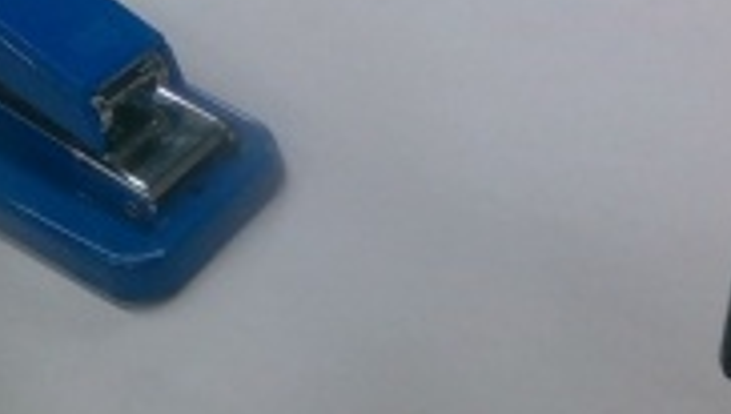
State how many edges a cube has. A cube has 12 edges.
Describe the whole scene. Part of a shiny blue stapler comes in from the upper left, with its metal parts visible, on a pale grey-white surface. Most of the rest of the surface is empty. A small piece of something dark shows at the right edge, and the image is slightly blurry.
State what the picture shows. The picture shows part of a blue stapler with silver metal parts on a pale surface.
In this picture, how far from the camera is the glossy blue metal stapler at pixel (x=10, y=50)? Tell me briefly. I'd say 6.2 inches.
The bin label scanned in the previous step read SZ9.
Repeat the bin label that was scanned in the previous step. The bin label scanned was SZ9.
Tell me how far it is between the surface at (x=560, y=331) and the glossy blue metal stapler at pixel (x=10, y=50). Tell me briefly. Somewhere around 4.5 inches.
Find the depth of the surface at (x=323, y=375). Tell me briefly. It's roughly 6.2 inches from the lens.
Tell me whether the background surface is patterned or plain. Plain, with no clear pattern.
